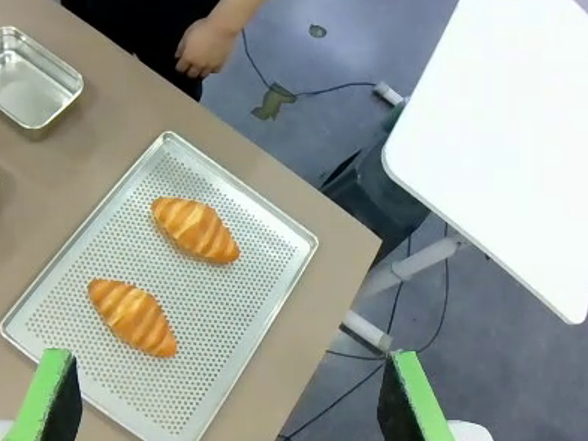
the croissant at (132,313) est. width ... 7 centimetres
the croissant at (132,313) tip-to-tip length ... 13 centimetres
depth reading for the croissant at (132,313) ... 69 centimetres
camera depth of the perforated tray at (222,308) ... 78 centimetres
